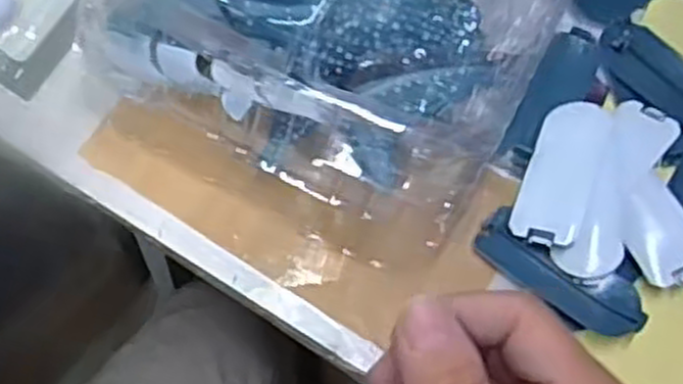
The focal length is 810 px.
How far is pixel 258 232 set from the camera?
0.419 metres

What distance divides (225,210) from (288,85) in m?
0.082

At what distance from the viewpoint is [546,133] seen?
436 mm

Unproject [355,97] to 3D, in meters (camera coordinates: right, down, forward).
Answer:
(0.006, -0.043, 0.376)

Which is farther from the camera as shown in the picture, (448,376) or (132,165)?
(132,165)

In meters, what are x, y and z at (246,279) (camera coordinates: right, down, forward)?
(-0.047, 0.043, 0.400)

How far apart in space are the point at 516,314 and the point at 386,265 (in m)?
0.142

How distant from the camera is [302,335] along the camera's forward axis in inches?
15.60

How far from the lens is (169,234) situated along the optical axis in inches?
15.68

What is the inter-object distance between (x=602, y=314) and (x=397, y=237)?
0.102 m

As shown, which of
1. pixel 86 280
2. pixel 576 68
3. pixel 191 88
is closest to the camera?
pixel 191 88

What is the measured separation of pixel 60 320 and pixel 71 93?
52.2 cm

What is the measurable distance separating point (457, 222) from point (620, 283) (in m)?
0.082

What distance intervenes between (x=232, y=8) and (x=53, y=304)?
0.589 meters

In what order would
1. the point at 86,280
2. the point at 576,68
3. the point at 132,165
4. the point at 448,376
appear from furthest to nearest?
the point at 86,280, the point at 576,68, the point at 132,165, the point at 448,376

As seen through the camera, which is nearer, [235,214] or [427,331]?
[427,331]

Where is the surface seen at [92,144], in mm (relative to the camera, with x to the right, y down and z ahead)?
(-127, -24, 405)

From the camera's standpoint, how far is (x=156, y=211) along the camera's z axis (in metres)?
0.401

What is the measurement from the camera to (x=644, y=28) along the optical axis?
460 mm

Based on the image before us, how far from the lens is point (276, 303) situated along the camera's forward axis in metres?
0.400

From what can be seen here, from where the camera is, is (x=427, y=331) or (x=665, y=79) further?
(x=665, y=79)

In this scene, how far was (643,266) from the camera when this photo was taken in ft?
1.350

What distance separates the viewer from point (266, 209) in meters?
0.419
